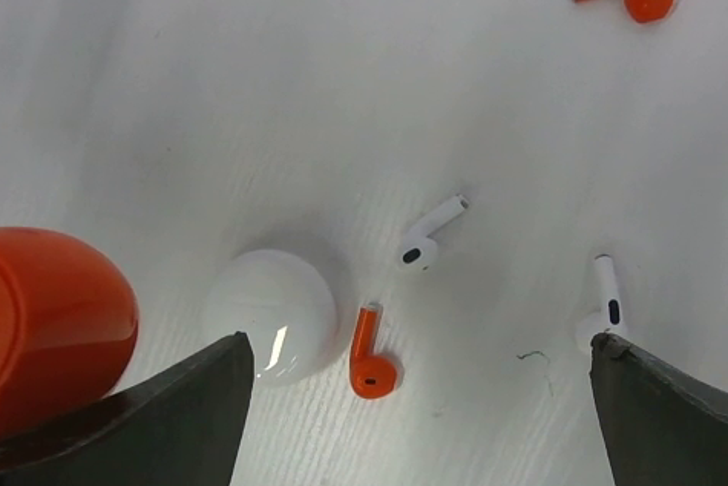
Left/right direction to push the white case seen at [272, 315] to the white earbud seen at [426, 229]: right.
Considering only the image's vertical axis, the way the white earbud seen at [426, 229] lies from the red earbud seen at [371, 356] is up.
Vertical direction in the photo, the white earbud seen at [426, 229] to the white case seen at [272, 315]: down.
